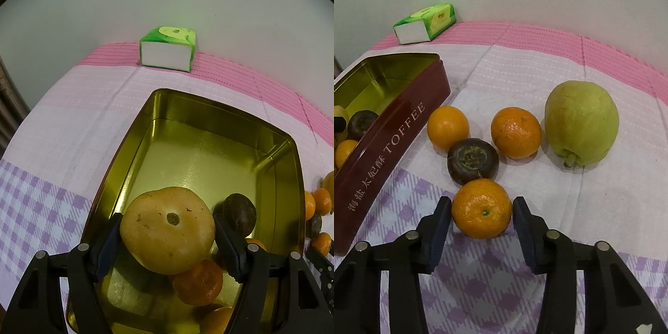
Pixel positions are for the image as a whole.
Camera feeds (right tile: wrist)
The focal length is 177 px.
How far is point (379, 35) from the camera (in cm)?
46.3
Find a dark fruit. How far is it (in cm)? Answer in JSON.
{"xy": [473, 161], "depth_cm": 12.4}
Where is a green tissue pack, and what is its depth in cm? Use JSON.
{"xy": [425, 23], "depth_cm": 27.4}
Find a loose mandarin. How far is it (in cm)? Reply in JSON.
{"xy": [482, 208], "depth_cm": 9.7}
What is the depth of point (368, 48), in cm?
54.5
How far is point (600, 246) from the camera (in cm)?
6.1
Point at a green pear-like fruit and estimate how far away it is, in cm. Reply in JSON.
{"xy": [581, 124], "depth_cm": 10.0}
